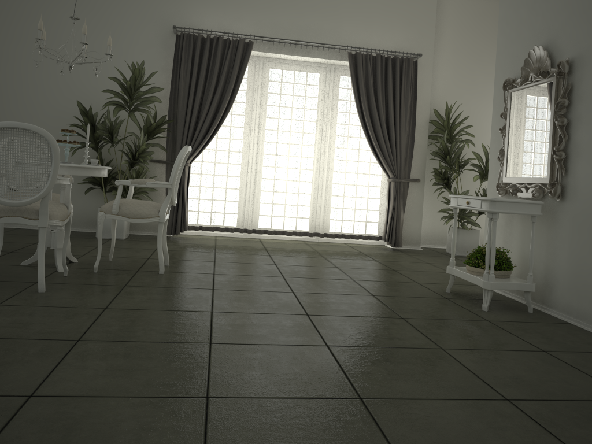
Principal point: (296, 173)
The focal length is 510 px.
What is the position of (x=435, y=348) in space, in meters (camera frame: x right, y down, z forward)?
(0.73, 0.91, 2.66)

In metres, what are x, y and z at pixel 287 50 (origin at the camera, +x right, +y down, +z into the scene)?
(-0.11, -1.65, 6.79)

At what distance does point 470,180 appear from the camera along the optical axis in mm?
7533

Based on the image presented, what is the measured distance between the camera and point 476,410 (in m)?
1.94

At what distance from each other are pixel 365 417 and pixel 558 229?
2520 millimetres

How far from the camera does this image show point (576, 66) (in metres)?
3.61

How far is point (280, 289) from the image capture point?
383 centimetres

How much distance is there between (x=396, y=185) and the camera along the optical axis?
22.0ft

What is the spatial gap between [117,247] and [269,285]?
7.04ft

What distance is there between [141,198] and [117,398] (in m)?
4.93

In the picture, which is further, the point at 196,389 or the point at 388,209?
the point at 388,209

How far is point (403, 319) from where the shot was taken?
3.21 m

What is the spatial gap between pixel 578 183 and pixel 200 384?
9.36 ft

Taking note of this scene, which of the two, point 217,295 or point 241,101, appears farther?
point 241,101

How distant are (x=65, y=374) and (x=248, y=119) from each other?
496 centimetres

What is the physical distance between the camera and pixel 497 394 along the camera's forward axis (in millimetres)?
2112

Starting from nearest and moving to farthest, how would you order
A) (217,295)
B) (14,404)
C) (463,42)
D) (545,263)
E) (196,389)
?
(14,404), (196,389), (217,295), (545,263), (463,42)

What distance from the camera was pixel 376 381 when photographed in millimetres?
2155

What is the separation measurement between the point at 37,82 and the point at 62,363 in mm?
5189

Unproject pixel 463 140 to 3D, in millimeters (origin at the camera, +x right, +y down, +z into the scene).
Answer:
(2301, -461, 7016)

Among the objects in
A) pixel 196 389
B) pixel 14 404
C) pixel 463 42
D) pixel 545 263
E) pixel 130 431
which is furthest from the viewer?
pixel 463 42

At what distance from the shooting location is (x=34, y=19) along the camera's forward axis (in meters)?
6.36

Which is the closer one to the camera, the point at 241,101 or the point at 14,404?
the point at 14,404
